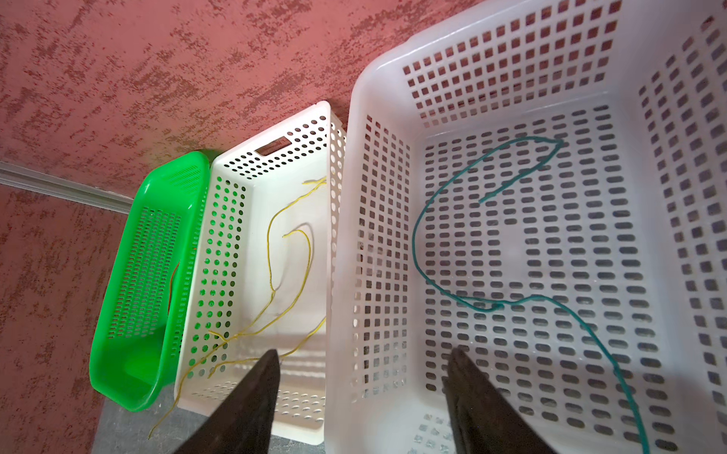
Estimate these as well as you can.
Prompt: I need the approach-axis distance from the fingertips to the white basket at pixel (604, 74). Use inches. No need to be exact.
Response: The white basket at pixel (604, 74): 8 inches.

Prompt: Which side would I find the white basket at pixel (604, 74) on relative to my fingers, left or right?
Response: I'd say right.

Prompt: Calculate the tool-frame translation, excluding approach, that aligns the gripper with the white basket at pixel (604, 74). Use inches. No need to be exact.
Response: It's 8 inches right and 4 inches up.

